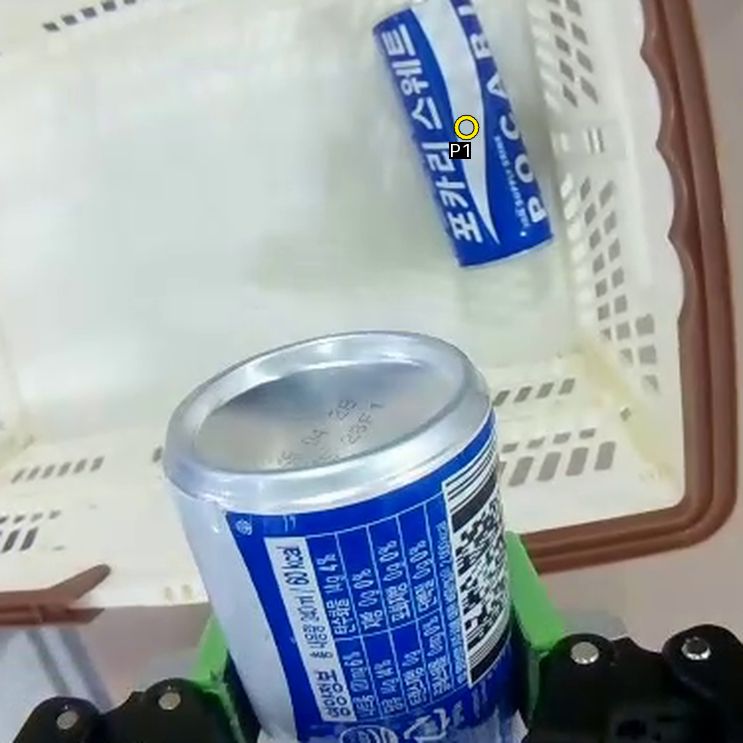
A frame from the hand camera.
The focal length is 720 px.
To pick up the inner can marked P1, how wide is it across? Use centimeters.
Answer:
Around 5.0 cm
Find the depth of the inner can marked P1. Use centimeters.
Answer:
Around 32.1 cm
